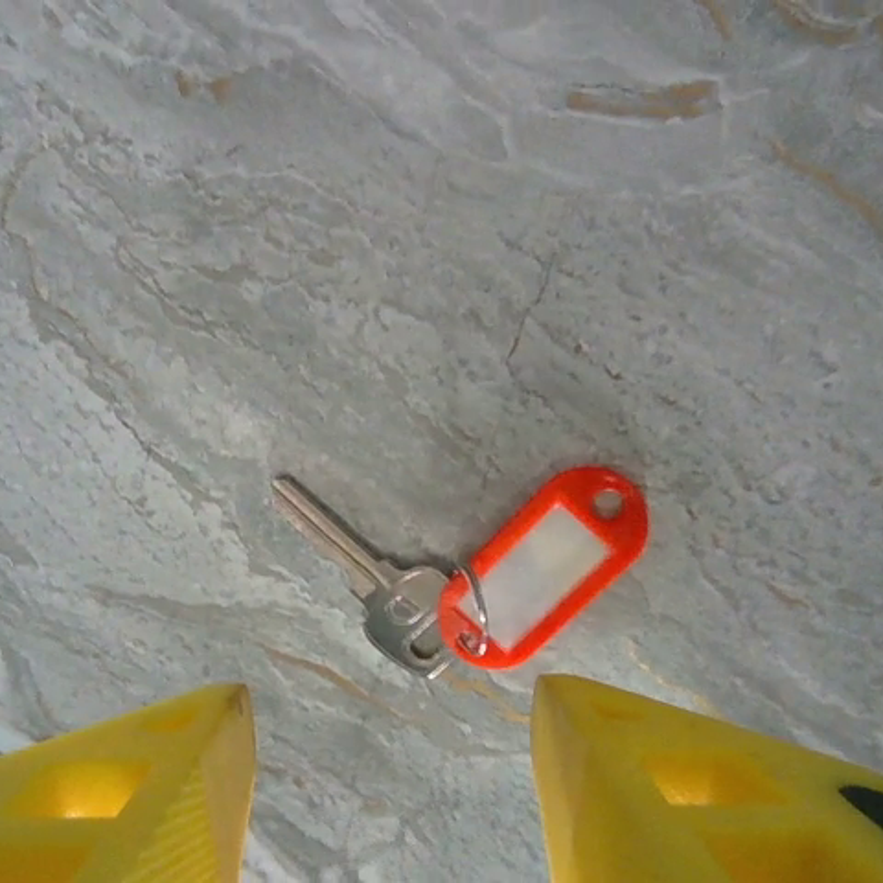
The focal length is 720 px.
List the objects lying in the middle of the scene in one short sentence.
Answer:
There is a silver key joined by a metal ring to a red tag with a blank white label.
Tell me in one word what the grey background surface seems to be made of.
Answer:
Stone
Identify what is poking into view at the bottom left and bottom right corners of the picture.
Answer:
Yellow gripper fingers
How far forward until the jaws are level with the silver key at (355, 561)? (in cm)
Answer:
~5.8 cm.
Where does the keys at (549, 561) sit, left or right, with respect to the gripper?
Answer:
Right.
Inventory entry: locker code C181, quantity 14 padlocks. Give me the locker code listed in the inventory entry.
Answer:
The locker code is C181.
how much further does the gripper need to advance to be level with the keys at (549, 561)
(in cm)
Answer:
~4.6 cm.
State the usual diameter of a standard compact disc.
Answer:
About 12 centimetres
